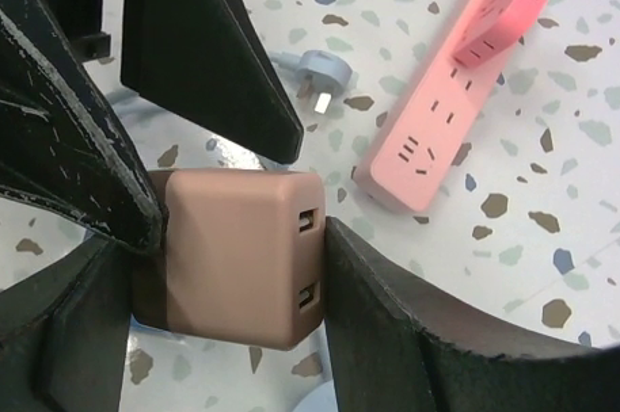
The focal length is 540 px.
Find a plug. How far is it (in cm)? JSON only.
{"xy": [236, 278], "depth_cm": 11.9}
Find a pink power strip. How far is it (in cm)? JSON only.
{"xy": [402, 171], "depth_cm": 31.7}
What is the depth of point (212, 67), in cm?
16.7
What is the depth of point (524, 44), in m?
0.382
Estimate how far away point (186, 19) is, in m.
0.167
